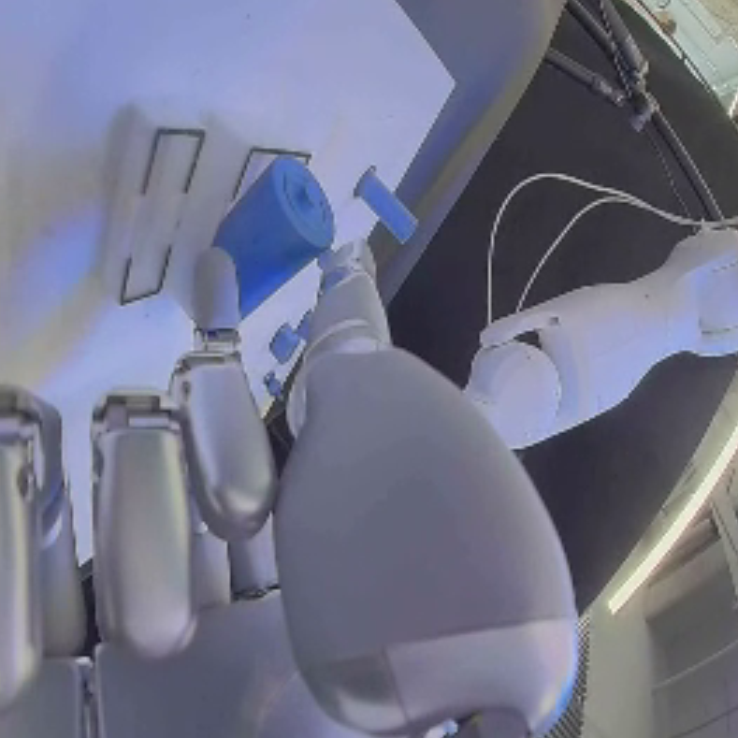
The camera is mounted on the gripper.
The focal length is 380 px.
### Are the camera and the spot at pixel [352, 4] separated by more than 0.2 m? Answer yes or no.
no

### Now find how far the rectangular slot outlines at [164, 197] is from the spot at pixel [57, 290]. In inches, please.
1.8

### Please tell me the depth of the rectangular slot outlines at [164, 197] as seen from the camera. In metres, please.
0.105

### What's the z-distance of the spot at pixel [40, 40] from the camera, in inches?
2.0

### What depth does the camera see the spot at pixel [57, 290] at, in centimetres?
9.7

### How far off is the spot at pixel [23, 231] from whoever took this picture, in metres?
0.074

